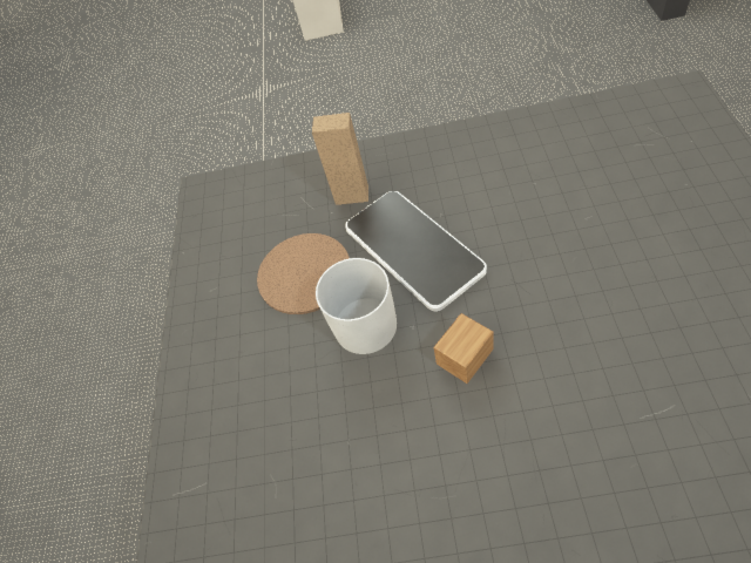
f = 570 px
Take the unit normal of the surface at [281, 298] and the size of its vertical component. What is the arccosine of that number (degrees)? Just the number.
0

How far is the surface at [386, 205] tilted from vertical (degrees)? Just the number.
90

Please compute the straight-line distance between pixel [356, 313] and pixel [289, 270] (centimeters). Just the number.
9

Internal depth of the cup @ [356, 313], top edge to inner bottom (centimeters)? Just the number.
6

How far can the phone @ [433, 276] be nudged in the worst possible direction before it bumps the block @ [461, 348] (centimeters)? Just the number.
3

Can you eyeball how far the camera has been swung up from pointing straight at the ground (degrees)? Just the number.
35

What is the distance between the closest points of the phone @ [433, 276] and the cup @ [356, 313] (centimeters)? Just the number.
2

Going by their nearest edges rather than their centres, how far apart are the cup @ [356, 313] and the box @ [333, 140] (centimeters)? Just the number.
12

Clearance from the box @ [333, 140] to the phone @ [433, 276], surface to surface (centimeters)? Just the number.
1

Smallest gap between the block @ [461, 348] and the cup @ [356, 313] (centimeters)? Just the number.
5

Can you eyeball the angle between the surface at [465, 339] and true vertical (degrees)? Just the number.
90

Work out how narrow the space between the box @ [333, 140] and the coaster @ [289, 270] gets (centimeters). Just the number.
4

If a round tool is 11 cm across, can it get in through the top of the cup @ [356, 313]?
no

